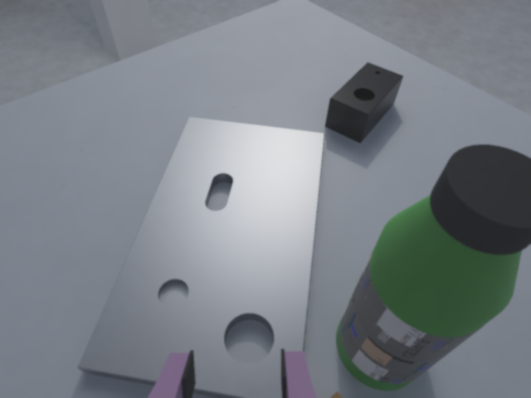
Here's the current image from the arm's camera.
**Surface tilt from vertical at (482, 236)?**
Around 0 degrees.

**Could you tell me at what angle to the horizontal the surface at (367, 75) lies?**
Around 0 degrees.

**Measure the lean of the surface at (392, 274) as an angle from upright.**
Around 21 degrees.

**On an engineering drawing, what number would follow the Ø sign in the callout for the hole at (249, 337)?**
Around 3 cm.

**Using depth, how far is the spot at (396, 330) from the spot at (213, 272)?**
Around 11 cm.

